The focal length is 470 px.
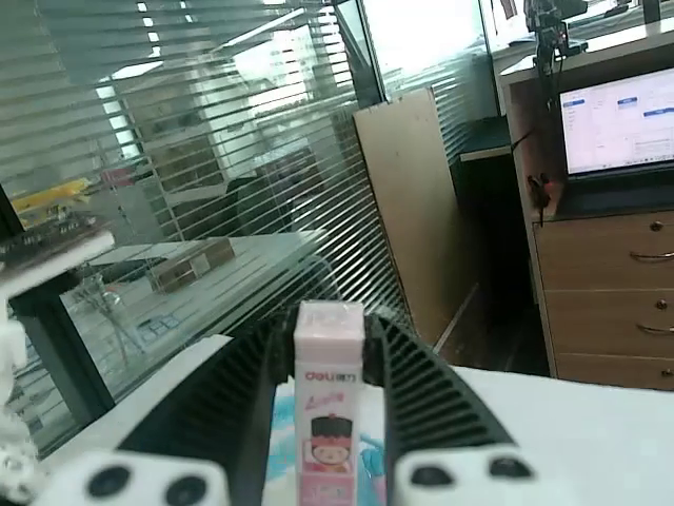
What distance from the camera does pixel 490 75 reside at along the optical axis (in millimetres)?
2163

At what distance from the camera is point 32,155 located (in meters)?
0.649

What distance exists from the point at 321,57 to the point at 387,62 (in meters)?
0.312

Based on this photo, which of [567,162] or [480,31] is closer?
[567,162]

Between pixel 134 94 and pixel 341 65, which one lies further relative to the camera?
pixel 341 65

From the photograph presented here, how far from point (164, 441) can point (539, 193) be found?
1331mm

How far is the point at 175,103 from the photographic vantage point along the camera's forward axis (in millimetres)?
841

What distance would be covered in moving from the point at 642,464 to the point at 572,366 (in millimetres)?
1099

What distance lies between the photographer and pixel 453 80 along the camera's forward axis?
182.1 cm

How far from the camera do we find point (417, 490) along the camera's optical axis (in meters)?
0.072

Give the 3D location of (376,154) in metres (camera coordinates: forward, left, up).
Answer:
(1.313, -0.081, 0.274)

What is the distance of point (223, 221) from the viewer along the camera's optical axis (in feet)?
3.032

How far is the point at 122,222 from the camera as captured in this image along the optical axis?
2.493ft

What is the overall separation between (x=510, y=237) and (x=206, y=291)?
4.987 ft

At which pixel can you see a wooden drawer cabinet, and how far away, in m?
[606,286], 1.236 m

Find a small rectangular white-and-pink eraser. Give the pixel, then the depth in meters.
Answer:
(329, 423), 0.133 meters

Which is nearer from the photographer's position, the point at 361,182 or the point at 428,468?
the point at 428,468

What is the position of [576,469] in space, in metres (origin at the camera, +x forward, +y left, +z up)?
(0.385, -0.186, -0.175)

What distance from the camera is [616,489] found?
0.358 m
